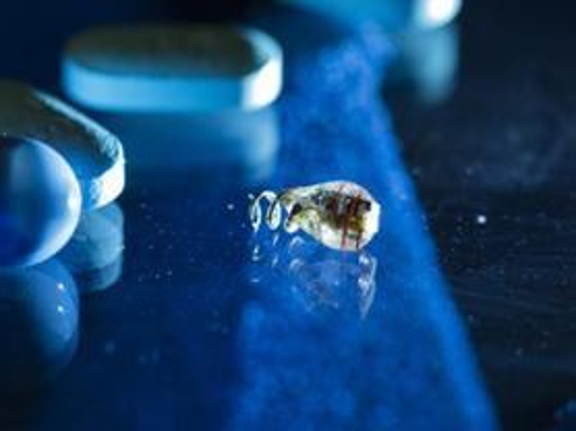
1. Is the white oval tablet at pixel (173,69) farther from the camera than the point at (425,311)? Format: JSON
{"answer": true}
2. What's the distance from my viewpoint to the point at (558,30) in mm? Format: JSON
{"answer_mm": 176}
3. Depth reading at the point at (419,96) in mm? Format: JSON
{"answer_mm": 164}
4. I want to know how far the point at (363,144) is from the camera. [mm] Format: JSON
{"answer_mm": 156}
